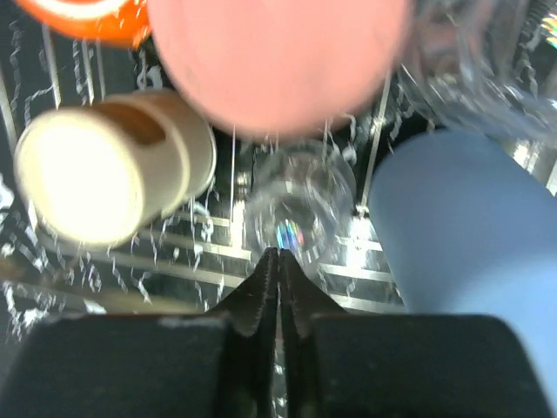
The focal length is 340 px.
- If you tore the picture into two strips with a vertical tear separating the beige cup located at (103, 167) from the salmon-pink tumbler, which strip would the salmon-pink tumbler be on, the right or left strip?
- Right
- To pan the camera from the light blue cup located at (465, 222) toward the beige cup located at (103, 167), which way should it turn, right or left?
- Left
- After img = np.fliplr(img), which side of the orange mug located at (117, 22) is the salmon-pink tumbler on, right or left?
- Left
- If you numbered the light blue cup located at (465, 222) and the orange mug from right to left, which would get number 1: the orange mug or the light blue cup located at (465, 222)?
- The light blue cup
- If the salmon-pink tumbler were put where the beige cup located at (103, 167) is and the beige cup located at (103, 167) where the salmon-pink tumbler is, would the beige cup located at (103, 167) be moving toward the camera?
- Yes
